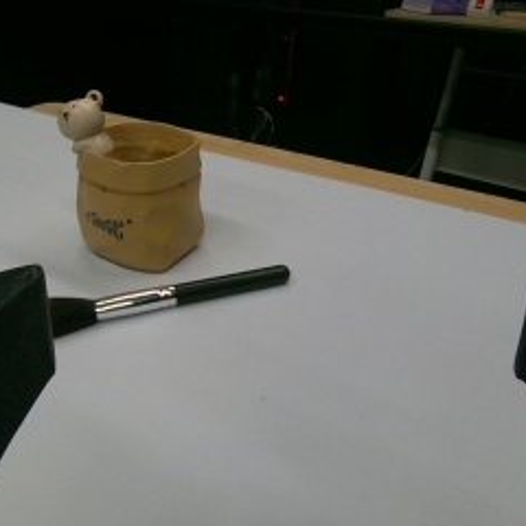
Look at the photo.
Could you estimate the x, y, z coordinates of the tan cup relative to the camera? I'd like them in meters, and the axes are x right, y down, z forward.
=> -0.060, -0.031, 0.283
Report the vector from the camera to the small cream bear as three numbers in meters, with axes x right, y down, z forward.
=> -0.091, -0.084, 0.274
